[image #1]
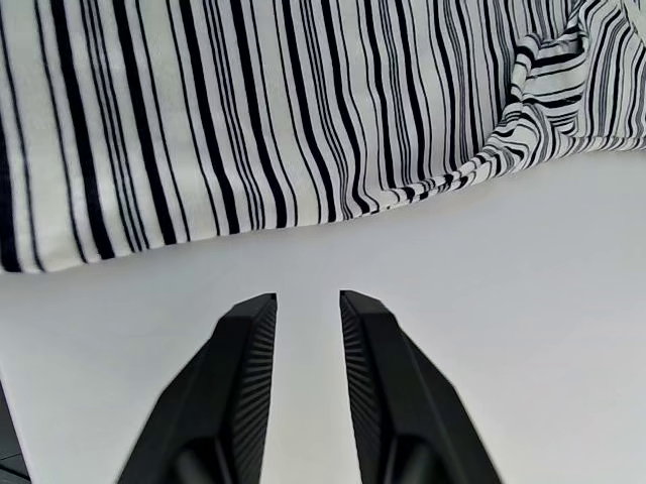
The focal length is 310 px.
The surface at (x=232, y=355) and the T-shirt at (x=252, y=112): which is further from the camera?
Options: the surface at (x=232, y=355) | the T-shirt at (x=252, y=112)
the T-shirt at (x=252, y=112)
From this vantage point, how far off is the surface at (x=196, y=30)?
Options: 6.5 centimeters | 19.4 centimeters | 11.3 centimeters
11.3 centimeters
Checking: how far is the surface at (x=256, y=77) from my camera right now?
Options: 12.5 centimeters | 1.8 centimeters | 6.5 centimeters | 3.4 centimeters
12.5 centimeters
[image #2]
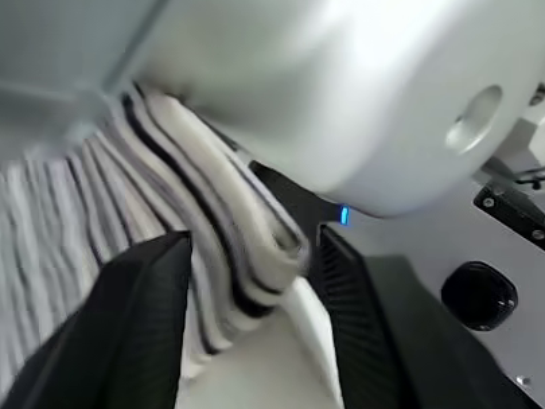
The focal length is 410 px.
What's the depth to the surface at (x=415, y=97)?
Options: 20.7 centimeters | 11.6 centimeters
11.6 centimeters
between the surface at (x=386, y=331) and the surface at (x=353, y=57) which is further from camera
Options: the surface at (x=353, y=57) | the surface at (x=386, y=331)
the surface at (x=353, y=57)
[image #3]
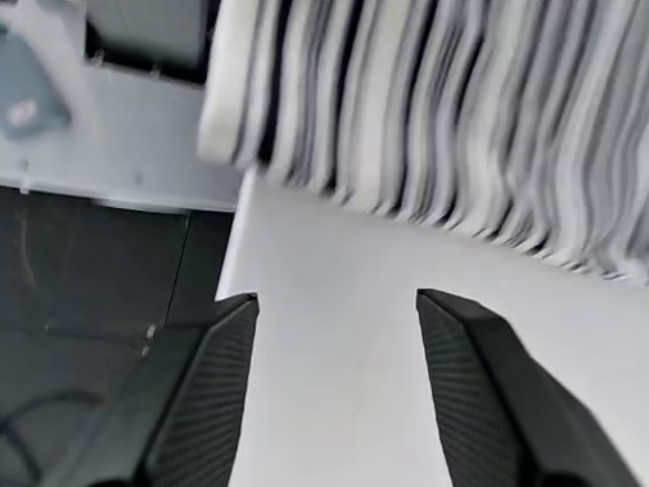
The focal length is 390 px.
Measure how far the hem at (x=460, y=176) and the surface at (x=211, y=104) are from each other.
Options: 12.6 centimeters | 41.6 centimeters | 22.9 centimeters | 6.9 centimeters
6.9 centimeters
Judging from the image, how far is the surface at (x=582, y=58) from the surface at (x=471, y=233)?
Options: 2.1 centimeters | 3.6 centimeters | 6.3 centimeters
6.3 centimeters
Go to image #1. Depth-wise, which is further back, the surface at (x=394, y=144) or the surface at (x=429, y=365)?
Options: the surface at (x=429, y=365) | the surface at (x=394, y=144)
the surface at (x=394, y=144)
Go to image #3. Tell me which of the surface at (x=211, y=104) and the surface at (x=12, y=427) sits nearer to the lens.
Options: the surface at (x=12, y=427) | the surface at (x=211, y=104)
the surface at (x=211, y=104)
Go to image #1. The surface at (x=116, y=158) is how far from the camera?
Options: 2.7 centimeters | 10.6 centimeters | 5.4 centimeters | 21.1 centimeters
10.6 centimeters
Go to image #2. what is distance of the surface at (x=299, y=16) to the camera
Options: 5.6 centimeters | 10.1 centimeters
10.1 centimeters
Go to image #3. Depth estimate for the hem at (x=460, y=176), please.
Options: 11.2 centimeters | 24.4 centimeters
11.2 centimeters
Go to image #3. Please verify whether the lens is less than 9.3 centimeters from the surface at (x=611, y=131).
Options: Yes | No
No
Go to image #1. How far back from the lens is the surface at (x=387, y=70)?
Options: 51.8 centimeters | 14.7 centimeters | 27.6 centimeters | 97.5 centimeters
14.7 centimeters
